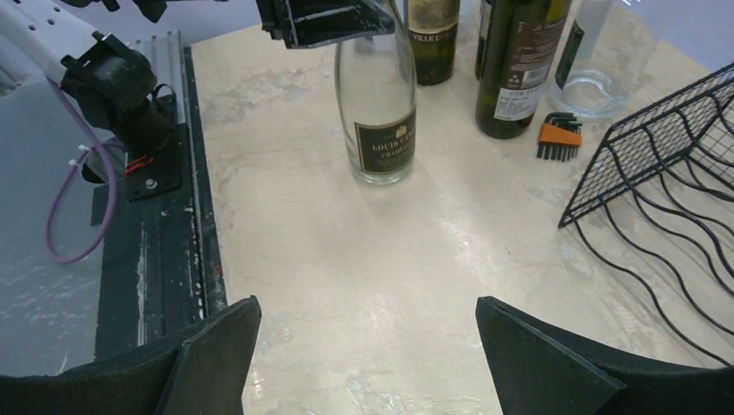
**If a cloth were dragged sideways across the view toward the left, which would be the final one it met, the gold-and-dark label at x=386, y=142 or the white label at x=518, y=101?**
the gold-and-dark label

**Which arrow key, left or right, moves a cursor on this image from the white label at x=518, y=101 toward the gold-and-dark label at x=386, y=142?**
left

